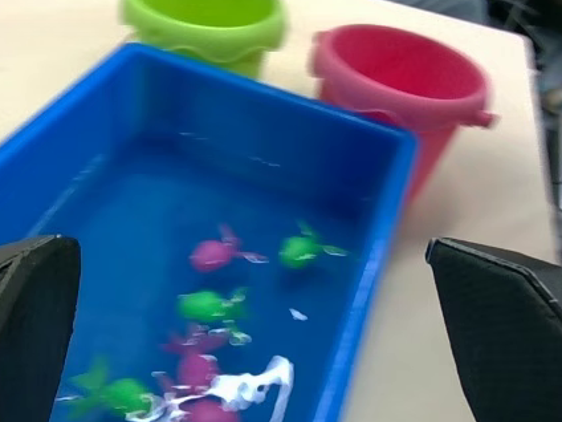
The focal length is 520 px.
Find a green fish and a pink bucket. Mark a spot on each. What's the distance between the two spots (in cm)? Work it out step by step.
Green fish: pixel (125, 396), depth ≈ 23.3 cm
Pink bucket: pixel (393, 74), depth ≈ 38.1 cm
Difference across the image ≈ 26.2 cm
Depth difference = 38.1 − 23.3 = 14.8 cm
Distance = √(difference across the image² + depth difference²) = √(26.2² + 14.8²) = 30.1 cm
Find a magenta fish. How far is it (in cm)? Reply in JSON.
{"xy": [214, 254], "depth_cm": 30.4}
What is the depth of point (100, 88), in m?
0.31
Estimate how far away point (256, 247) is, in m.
0.32
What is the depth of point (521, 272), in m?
0.07
